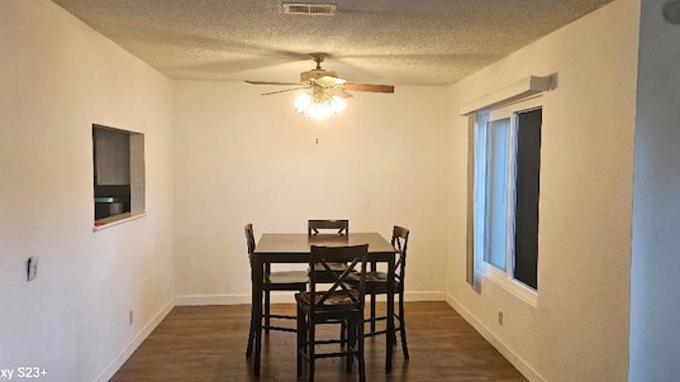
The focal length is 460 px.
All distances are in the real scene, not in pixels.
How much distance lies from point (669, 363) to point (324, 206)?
3.45m

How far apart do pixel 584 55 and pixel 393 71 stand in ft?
6.39

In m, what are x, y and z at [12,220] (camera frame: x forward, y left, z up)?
(2.16, 1.52, -0.14)

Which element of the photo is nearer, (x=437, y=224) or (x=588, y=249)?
(x=588, y=249)

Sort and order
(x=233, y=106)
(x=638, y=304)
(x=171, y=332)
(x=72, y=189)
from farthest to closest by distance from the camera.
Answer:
(x=233, y=106) → (x=171, y=332) → (x=72, y=189) → (x=638, y=304)

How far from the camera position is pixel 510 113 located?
3.78m

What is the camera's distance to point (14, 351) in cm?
219

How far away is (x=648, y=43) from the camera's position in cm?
218

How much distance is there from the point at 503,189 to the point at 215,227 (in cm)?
301

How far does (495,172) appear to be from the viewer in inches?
166

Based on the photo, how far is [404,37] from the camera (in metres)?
3.06

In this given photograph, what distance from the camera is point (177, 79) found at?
15.9 ft

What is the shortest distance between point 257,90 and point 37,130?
9.23 feet

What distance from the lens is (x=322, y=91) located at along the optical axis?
3.55 m

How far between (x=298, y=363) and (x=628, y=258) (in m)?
2.21

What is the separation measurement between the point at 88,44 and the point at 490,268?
366 centimetres

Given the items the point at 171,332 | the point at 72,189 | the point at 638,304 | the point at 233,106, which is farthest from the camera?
the point at 233,106

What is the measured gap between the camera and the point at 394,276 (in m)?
3.49

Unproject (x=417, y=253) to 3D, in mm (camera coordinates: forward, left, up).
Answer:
(5224, -883, -714)

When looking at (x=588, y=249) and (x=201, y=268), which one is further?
(x=201, y=268)

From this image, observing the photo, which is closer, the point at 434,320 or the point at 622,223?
the point at 622,223

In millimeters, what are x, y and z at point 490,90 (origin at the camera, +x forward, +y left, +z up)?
(3922, -1307, 873)

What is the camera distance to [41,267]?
242 cm
